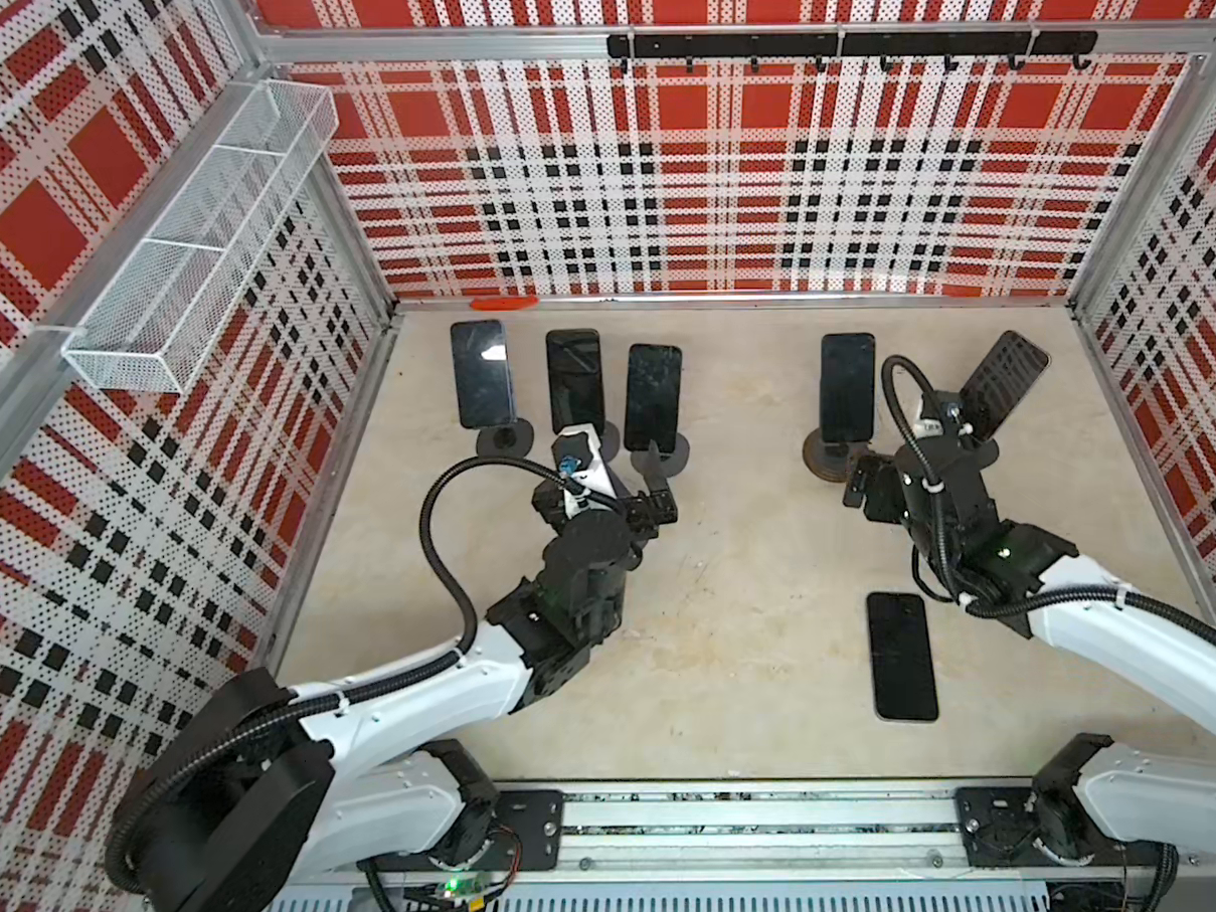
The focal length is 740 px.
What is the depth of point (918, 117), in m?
1.02
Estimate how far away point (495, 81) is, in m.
0.97
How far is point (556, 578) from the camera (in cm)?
60.3
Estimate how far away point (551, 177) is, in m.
1.10
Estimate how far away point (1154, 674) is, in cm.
50.0
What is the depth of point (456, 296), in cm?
128.2
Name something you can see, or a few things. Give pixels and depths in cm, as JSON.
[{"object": "tilted front black phone", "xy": [903, 676], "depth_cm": 84.3}, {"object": "black phone", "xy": [836, 352], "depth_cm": 93.8}, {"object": "stand", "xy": [499, 444], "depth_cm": 105.2}, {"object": "black phone", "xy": [473, 340], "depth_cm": 99.4}, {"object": "black hook rail", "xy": [1015, 45], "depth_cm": 89.4}]
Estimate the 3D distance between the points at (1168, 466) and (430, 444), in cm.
106.5
